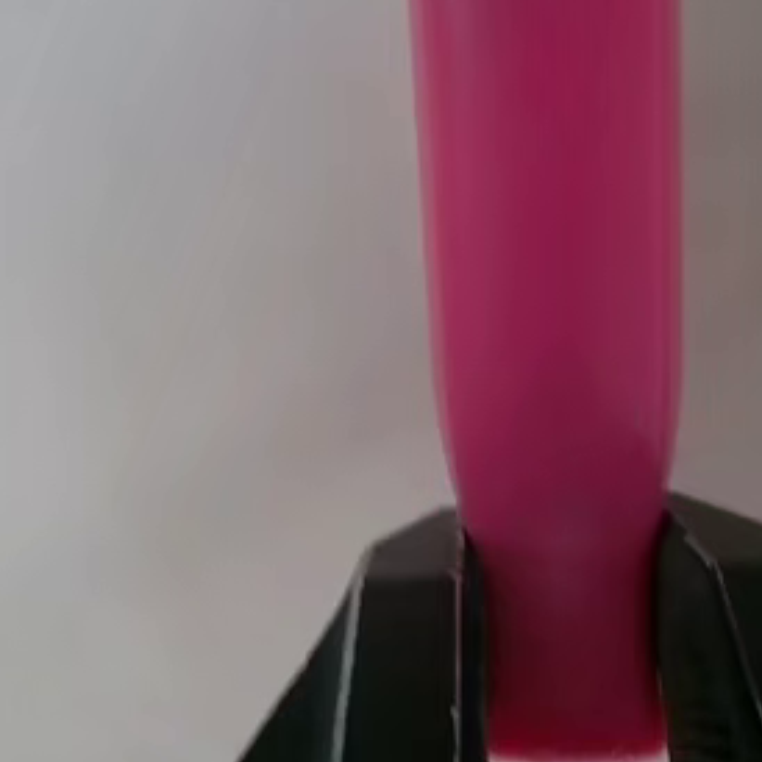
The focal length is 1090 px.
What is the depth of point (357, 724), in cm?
6.6
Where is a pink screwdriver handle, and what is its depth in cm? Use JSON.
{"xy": [540, 223], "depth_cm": 7.9}
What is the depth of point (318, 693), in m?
0.068
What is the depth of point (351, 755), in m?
0.064
